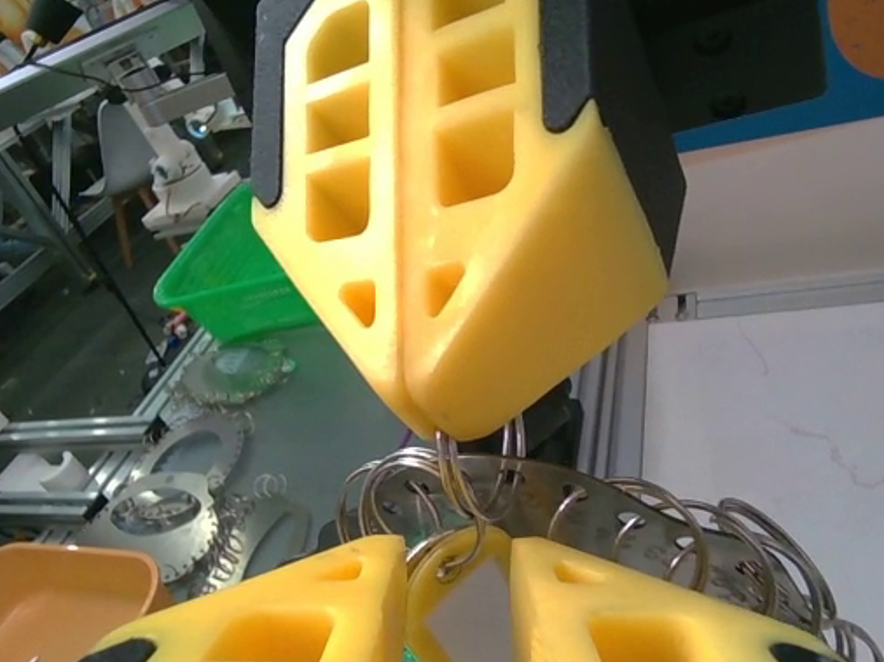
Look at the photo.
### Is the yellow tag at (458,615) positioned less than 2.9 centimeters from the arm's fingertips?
yes

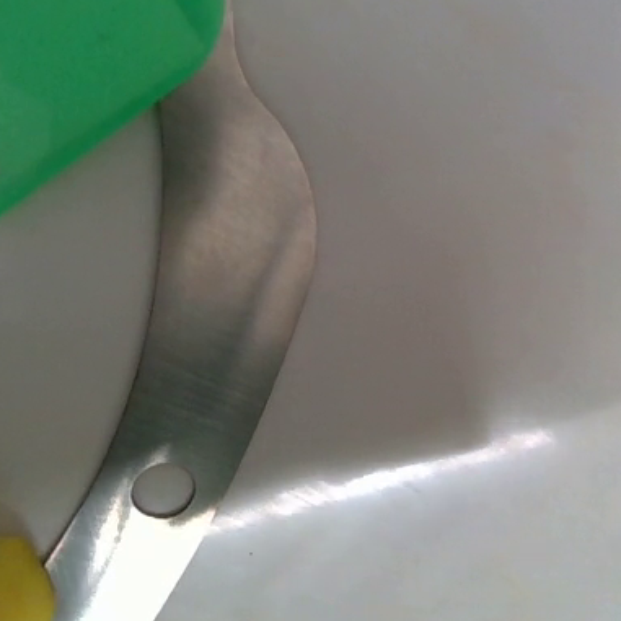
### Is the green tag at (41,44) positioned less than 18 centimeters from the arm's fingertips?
yes

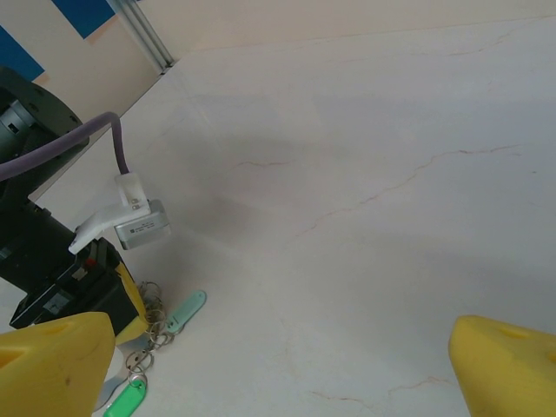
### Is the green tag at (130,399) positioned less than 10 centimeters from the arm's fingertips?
no

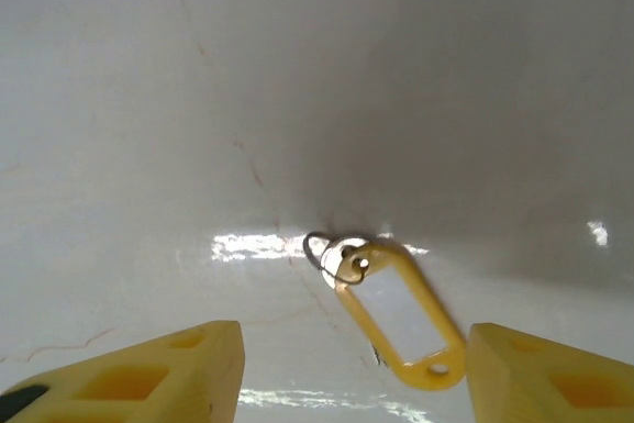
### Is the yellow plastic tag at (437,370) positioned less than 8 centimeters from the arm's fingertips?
yes

